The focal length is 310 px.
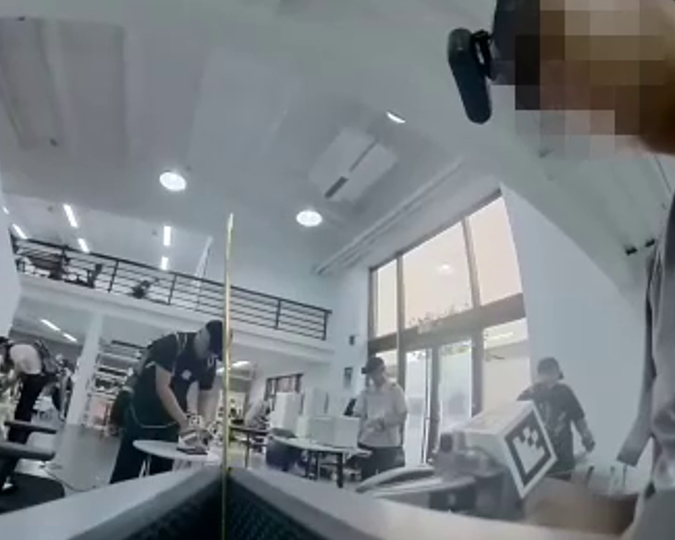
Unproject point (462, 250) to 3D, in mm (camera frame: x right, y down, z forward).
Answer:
(2067, -347, 5468)

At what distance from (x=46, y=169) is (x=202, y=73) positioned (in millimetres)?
4255

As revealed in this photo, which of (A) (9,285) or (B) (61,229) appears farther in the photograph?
(B) (61,229)

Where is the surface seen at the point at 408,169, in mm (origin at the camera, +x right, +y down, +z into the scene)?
(1272, -1750, 5757)

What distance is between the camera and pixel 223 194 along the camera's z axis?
6.143 metres

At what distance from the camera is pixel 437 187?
5.428 m

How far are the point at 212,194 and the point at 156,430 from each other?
216.94 inches

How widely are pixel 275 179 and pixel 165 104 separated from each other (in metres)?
2.453

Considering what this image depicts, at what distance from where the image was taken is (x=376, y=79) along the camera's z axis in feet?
4.670

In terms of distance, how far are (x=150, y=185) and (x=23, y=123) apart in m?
3.103

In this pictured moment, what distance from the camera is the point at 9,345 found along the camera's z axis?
1.957 m

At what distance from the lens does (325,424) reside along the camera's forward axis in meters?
2.527

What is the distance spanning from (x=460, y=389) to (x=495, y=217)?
2.617m

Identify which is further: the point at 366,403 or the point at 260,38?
the point at 366,403

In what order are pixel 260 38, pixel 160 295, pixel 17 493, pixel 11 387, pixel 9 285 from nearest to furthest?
pixel 17 493
pixel 260 38
pixel 11 387
pixel 9 285
pixel 160 295

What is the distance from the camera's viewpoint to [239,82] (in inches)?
182.59

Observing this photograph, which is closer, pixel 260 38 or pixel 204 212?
pixel 260 38

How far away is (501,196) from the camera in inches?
197.45

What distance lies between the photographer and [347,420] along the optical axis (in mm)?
2557

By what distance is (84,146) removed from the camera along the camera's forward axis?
4.883 meters

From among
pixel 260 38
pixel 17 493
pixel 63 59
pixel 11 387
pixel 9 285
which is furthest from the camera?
pixel 63 59

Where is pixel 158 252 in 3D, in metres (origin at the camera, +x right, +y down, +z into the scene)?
(-4.234, -0.549, 6.785)

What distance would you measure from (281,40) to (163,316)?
5.552 metres
